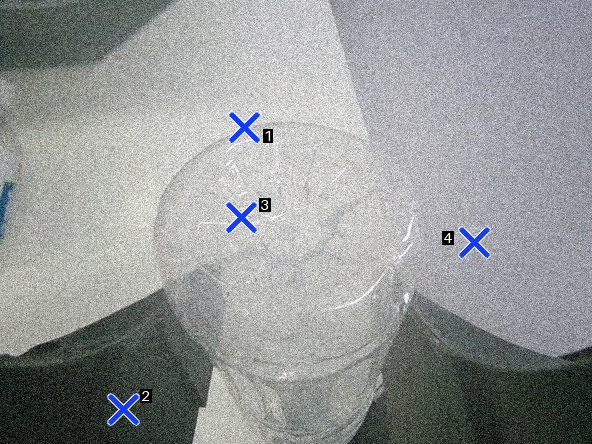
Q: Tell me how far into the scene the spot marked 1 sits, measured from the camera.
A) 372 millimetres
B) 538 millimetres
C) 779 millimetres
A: B
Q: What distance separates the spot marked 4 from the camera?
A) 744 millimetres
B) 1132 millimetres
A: A
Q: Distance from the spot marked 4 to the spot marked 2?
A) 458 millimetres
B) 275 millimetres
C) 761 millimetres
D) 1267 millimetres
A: C
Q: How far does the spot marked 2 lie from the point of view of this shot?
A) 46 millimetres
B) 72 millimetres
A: B
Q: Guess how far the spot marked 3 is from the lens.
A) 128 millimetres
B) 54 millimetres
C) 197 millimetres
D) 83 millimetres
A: A
